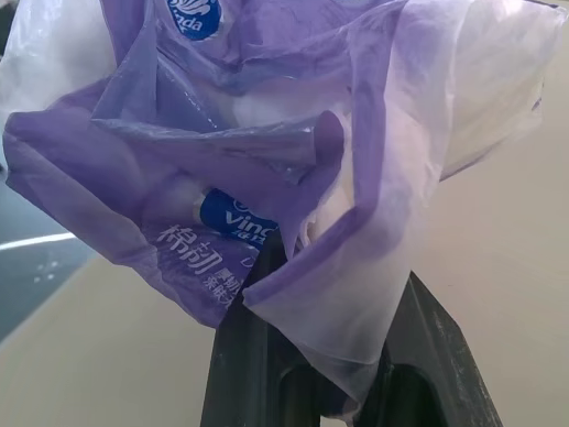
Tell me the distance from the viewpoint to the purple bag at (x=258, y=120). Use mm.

87 mm

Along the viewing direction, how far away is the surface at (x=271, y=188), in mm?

86 mm

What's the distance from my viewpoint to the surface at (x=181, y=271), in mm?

98 mm

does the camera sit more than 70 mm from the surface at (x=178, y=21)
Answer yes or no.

yes

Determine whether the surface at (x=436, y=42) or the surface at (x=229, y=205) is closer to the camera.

the surface at (x=436, y=42)

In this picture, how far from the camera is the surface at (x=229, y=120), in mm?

90 mm

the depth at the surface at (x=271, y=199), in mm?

87 mm

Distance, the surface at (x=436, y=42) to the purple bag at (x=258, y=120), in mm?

38 mm

